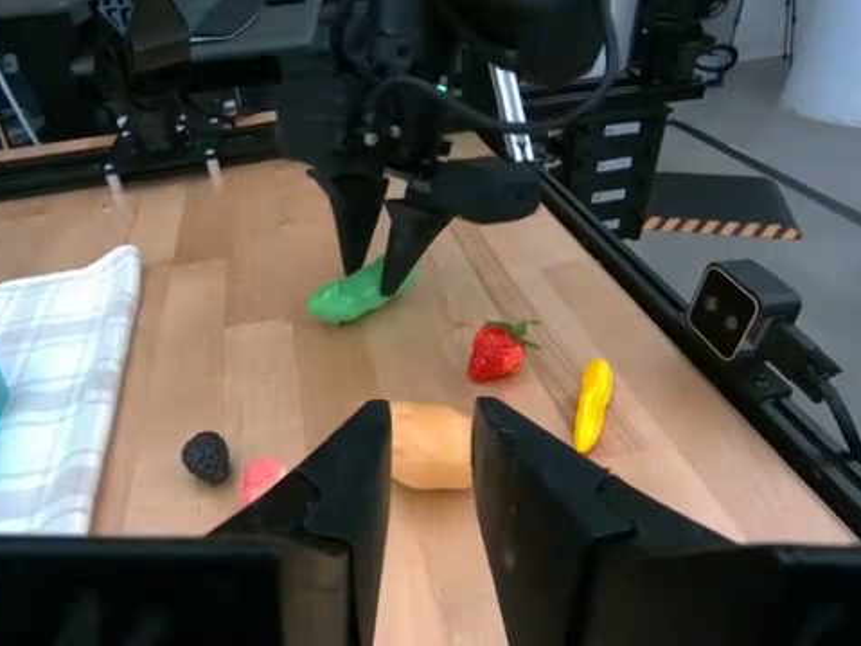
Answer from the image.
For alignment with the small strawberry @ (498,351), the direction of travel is right.
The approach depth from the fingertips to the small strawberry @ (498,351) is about 0.211 m.
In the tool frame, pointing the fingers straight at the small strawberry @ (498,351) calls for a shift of 0.056 m to the right and 0.070 m down.
